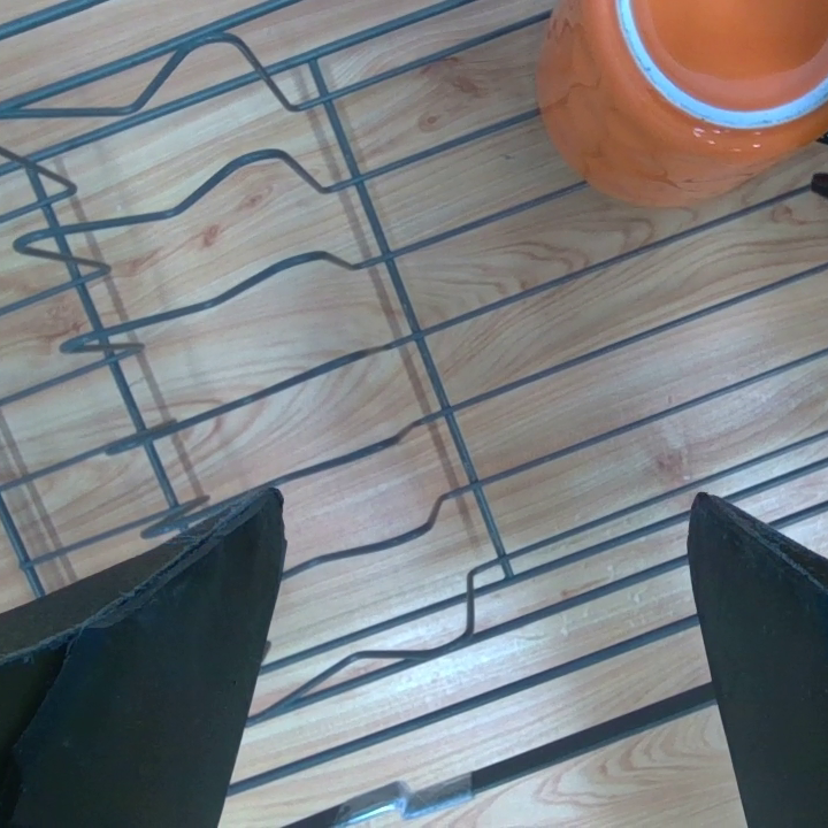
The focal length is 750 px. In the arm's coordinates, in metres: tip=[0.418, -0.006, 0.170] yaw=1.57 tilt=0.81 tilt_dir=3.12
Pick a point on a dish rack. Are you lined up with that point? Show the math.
Dish rack: pixel (344, 668)
Going straight down, the gripper lands at: (481, 442)
Error right in the image ≈ -0.058 m
Error up in the image ≈ -0.097 m
Image right, in the arm's axes = (cos(yaw), sin(yaw)) = (cos(1.57), sin(1.57)) = (0.001, 1.000)
Image up, in the arm's axes = (-sin(yaw), cos(yaw)) = (-1.000, 0.001)
Move = error right × image right + error up × image up = -0.058 × (0.001, 1.000) + (-0.097) × (-1.000, 0.001) = (0.097, -0.058) m
Goal = tip + move = (0.418, -0.006) + (0.097, -0.058) = (0.515, -0.064) m
Length of the move = √(0.097² + (-0.058)²) = 0.113 m
Lined up (within 0.02 m)? 0.113 ≥ 0.02, so no
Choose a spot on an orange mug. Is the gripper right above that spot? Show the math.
Orange mug: pixel (691, 87)
Going straight down, the gripper lands at: (481, 442)
Error right in the image ≈ 0.052 m
Error up in the image ≈ 0.101 m
Image right, in the arm's axes = (cos(yaw), sin(yaw)) = (cos(1.57), sin(1.57)) = (0.001, 1.000)
Image up, in the arm's axes = (-sin(yaw), cos(yaw)) = (-1.000, 0.001)
Move = error right × image right + error up × image up = 0.052 × (0.001, 1.000) + 0.101 × (-1.000, 0.001) = (-0.101, 0.052) m
Goal = tip + move = (0.418, -0.006) + (-0.101, 0.052) = (0.317, 0.046) m
Length of the move = √((-0.101)² + 0.052²) = 0.114 m
Lined up (within 0.02 m)? 0.114 ≥ 0.02, so no
